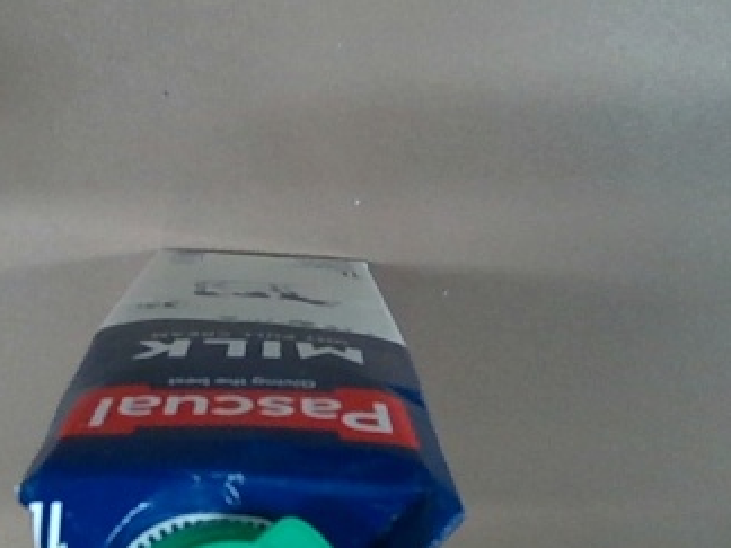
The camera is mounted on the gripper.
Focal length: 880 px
**What's the distance to the spot at (28, 337) from the camera position? I need it in mm. Write numbers in words.**
two hundred ninety-one millimetres

**Are the camera and the carton near (240, 427) more than 100 millimetres apart?**
yes

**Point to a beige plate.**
not in this picture

